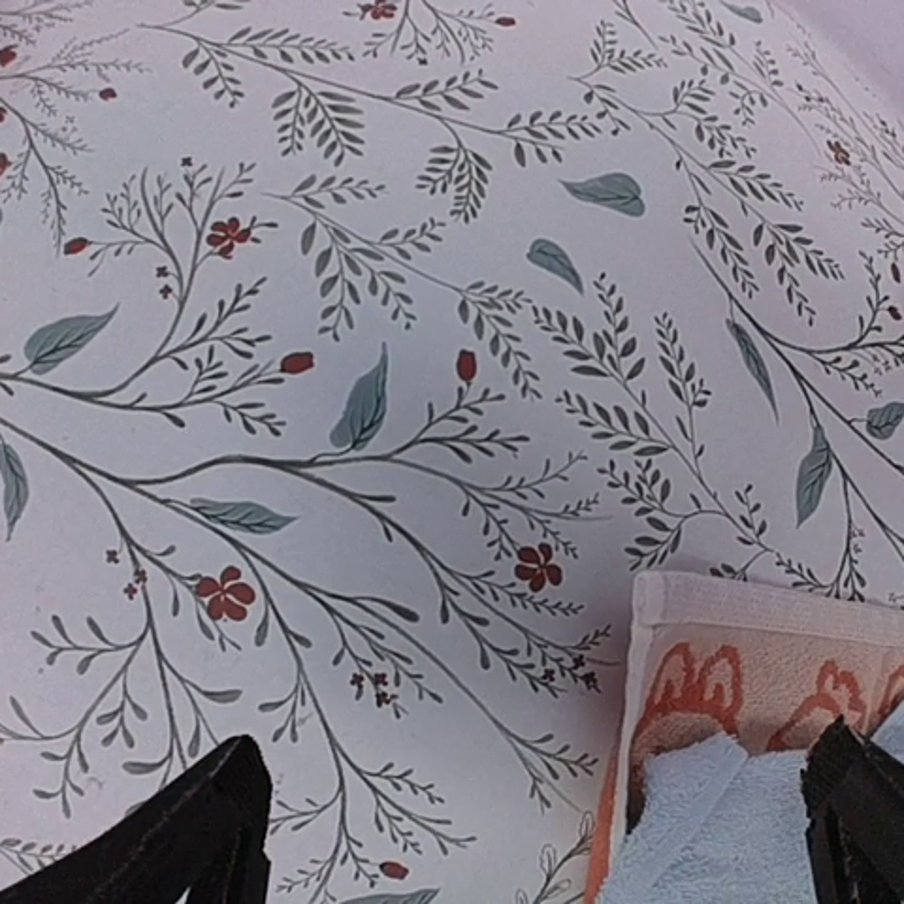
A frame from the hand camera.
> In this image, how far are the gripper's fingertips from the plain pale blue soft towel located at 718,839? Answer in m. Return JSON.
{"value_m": 0.12}
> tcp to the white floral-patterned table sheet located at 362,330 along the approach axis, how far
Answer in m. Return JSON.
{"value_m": 0.12}
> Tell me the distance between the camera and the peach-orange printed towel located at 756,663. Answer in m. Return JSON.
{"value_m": 0.20}
